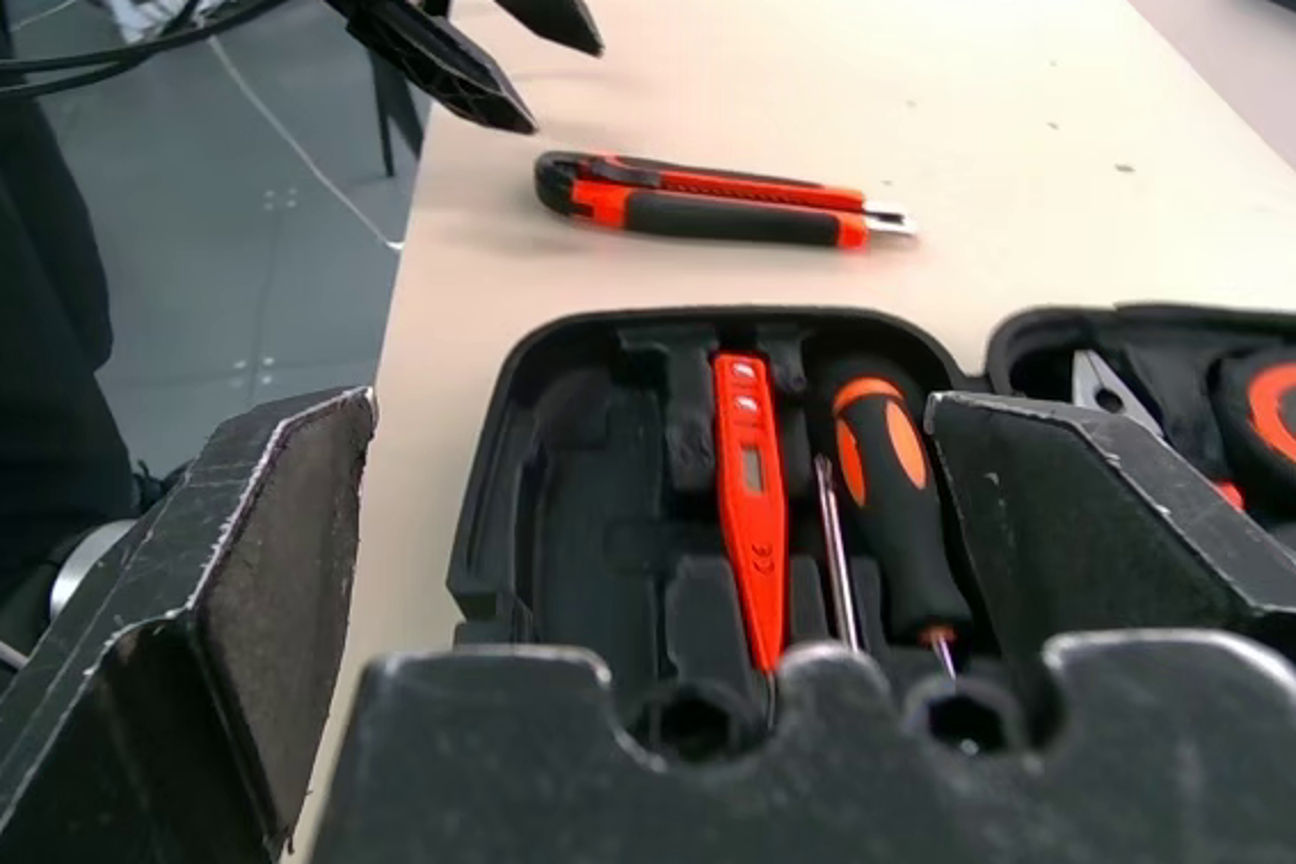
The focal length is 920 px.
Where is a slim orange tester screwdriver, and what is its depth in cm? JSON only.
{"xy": [746, 499], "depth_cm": 25.0}
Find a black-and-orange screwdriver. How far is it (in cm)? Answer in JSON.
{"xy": [897, 488], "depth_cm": 24.8}
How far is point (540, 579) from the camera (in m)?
0.252
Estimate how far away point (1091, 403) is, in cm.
26.9
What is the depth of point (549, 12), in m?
0.414
